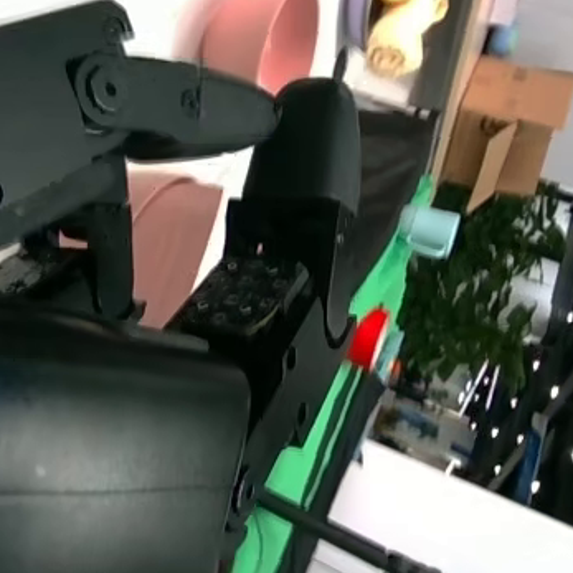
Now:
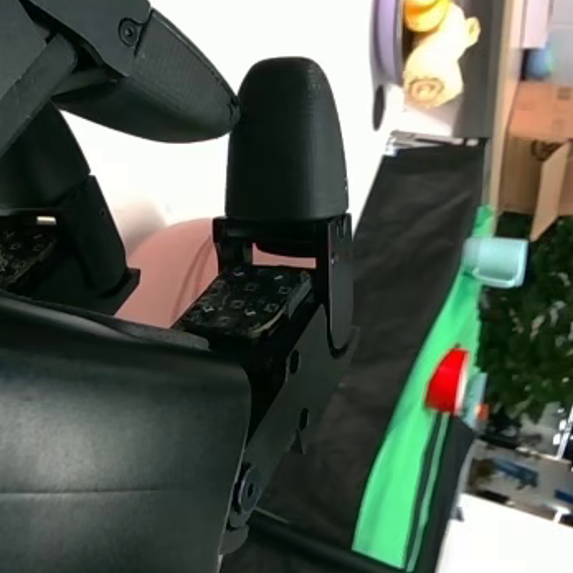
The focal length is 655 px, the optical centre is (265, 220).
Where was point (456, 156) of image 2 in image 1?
[407, 125]
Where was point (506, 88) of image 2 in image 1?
[466, 61]
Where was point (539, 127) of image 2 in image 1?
[491, 104]
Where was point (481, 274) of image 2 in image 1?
[413, 242]
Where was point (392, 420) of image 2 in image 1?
hidden
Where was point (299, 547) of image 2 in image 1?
hidden
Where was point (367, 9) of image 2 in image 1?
out of view
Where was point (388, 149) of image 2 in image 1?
hidden
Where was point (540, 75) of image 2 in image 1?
[501, 52]
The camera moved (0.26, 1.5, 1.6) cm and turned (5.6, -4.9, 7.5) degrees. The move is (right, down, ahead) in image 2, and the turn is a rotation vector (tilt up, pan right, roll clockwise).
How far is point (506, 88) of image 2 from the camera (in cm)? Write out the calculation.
Match in image 1: (466, 61)
Lens distortion: small
Corrected for the turn = (466, 61) rotated by (-5.6, 4.9, -7.5) degrees = (505, 95)
Shift in y = 95 − 88 = 7 px, too small to triangulate
Estimated depth ≈ 177.3 cm
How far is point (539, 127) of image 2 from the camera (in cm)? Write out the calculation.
Match in image 1: (491, 104)
Lens distortion: small
Corrected for the turn = (491, 104) rotated by (-5.6, 4.9, -7.5) degrees = (538, 134)
Shift in y = 134 − 127 = 7 px, too small to triangulate
Estimated depth ≈ 189.9 cm
